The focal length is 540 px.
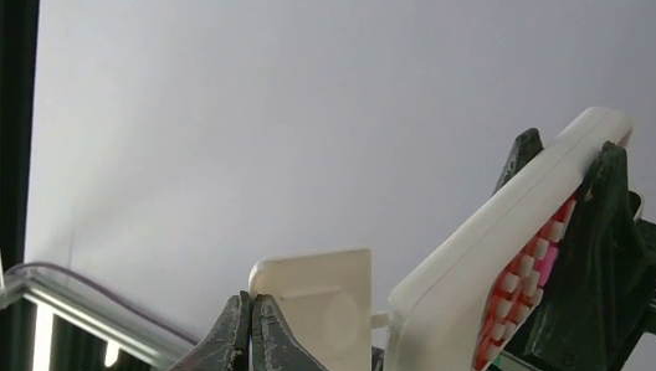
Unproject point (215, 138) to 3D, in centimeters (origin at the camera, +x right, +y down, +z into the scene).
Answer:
(-13.9, -5.7, 65.6)

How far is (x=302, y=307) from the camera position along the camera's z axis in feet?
0.482

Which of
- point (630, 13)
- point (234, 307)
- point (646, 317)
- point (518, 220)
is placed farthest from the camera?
point (630, 13)

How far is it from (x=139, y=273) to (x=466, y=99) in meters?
0.506

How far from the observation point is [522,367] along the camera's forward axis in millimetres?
208

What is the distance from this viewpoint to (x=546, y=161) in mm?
171

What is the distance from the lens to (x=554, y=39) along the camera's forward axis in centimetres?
52.2

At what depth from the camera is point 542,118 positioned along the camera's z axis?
54.5 cm

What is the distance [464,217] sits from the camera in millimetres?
596

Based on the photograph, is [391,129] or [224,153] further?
[224,153]

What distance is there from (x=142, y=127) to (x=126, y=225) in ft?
0.499

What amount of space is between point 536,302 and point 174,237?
610 mm

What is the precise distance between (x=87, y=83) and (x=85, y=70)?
1.7 cm

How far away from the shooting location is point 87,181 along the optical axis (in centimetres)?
73.6

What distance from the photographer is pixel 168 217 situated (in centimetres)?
71.3

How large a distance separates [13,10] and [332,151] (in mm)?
2019

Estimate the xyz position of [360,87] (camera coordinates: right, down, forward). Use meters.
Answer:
(0.032, -0.102, 0.585)

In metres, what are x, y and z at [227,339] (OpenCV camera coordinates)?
(-0.020, 0.030, 0.103)

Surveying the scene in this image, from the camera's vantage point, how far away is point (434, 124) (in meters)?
0.575

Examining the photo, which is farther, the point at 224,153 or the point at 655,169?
the point at 224,153

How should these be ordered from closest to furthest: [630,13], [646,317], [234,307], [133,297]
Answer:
[234,307]
[646,317]
[630,13]
[133,297]

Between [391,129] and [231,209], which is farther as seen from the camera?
[231,209]

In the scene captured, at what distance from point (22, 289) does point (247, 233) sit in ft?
1.354
